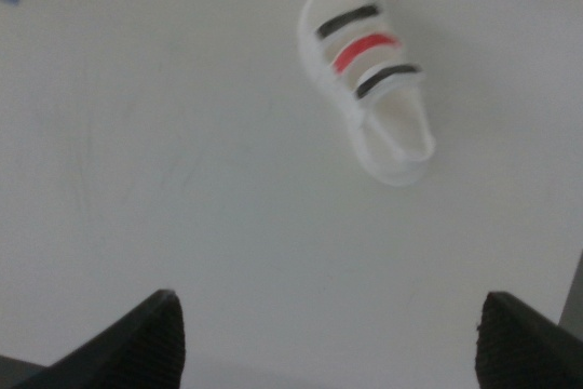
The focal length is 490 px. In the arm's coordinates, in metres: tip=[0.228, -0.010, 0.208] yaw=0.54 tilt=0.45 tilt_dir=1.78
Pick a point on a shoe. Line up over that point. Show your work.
Shoe: pixel (371, 88)
Spot straight below the gripper: (268, 269)
Offset right in the image ≈ 0.049 m
Offset up in the image ≈ 0.100 m
Image right, in the arm's axes = (cos(yaw), sin(yaw)) = (cos(0.54), sin(0.54)) = (0.858, 0.514)
Image up, in the arm's axes = (-sin(yaw), cos(yaw)) = (-0.514, 0.858)
Move = offset right · image right + offset up · image up = 0.049 · (0.858, 0.514) + 0.100 · (-0.514, 0.858) = (-0.009, 0.111) m
Goal = tip + move = (0.228, -0.010) + (-0.009, 0.111) = (0.219, 0.101) m
Length of the move = √((-0.009)² + 0.111²) = 0.111 m
Lined up to begin with (within 0.02 m)? 0.111 ≥ 0.02, so no
